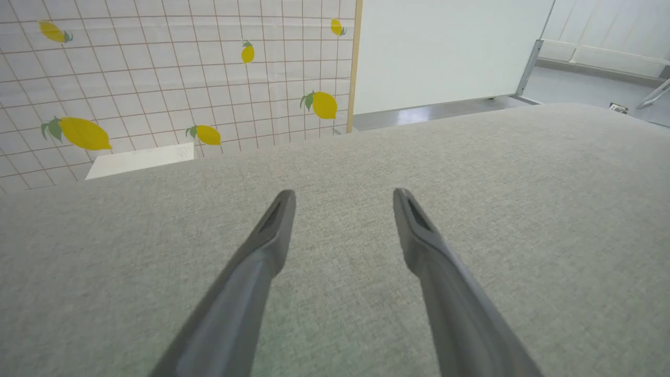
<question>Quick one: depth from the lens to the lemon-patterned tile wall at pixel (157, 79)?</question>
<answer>0.571 metres</answer>
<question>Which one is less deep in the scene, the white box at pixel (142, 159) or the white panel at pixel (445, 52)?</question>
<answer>the white box</answer>
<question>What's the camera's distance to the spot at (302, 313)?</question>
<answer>0.115 metres</answer>
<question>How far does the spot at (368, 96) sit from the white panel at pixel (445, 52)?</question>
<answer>0.392 metres</answer>
